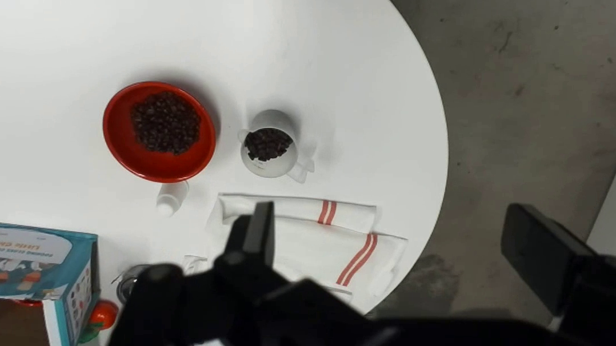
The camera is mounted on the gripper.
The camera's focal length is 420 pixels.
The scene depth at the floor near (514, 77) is 1461 millimeters.
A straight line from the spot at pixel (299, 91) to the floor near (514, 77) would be 1124 millimeters long.
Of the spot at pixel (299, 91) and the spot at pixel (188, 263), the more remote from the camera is the spot at pixel (188, 263).
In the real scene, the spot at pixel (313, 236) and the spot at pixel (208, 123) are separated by 277 millimeters, point to point.
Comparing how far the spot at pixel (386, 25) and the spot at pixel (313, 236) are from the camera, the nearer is the spot at pixel (386, 25).
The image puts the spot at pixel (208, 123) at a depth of 639 millimeters.
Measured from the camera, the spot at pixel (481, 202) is 1715 millimeters away.
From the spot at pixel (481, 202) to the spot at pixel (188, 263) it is 1310 millimeters.
